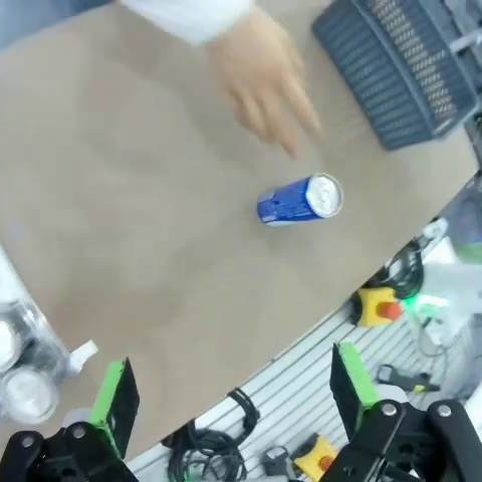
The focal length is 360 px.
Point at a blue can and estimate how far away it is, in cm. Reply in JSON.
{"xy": [313, 198], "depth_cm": 40.5}
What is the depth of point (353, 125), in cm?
58.7
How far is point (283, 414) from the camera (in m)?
0.69
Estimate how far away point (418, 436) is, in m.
0.09
